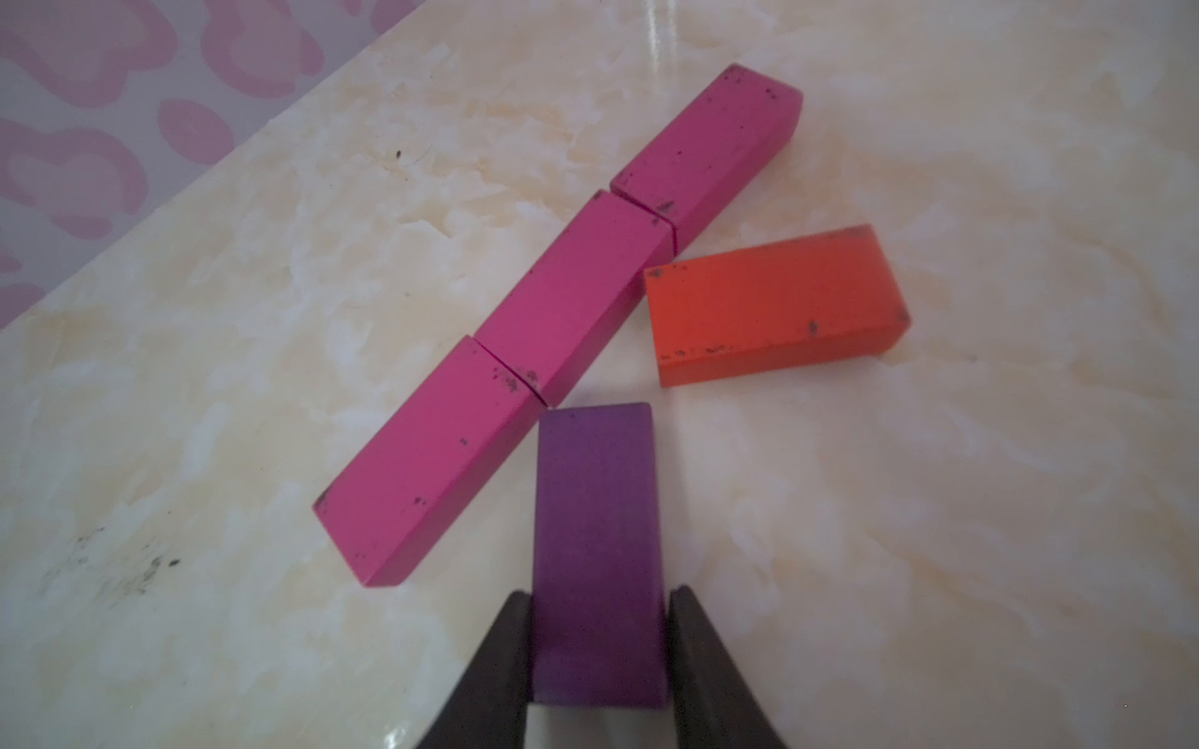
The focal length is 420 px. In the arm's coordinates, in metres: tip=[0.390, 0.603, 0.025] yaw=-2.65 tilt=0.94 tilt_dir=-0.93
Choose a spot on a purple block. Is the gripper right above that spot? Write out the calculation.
Purple block: at (594, 519)
Spot straight below the gripper: (597, 614)
Error right in the image: about 0.001 m
Error up in the image: about 0.017 m
Image right, in the arm's axes = (cos(yaw), sin(yaw)) = (cos(-2.65), sin(-2.65)) = (-0.882, -0.472)
Image up, in the arm's axes = (-sin(yaw), cos(yaw)) = (0.472, -0.882)
Move = error right * image right + error up * image up = 0.001 * (-0.882, -0.472) + 0.017 * (0.472, -0.882) = (0.007, -0.015) m
Target = tip + move = (0.390, 0.603) + (0.007, -0.015) = (0.397, 0.588) m
Length of the move = sqrt(0.007^2 + (-0.015)^2) = 0.017 m
Lined up (within 0.02 m)? 0.017 < 0.02, so yes
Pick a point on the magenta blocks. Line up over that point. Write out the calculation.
Magenta blocks: at (557, 310)
Spot straight below the gripper: (597, 614)
Error right in the image: about -0.010 m
Error up in the image: about 0.072 m
Image right, in the arm's axes = (cos(yaw), sin(yaw)) = (cos(-2.65), sin(-2.65)) = (-0.882, -0.472)
Image up, in the arm's axes = (-sin(yaw), cos(yaw)) = (0.472, -0.882)
Move = error right * image right + error up * image up = -0.010 * (-0.882, -0.472) + 0.072 * (0.472, -0.882) = (0.043, -0.059) m
Target = tip + move = (0.390, 0.603) + (0.043, -0.059) = (0.433, 0.544) m
Length of the move = sqrt(0.043^2 + (-0.059)^2) = 0.073 m
Already lined up (within 0.02 m)? 0.073 >= 0.02, so no
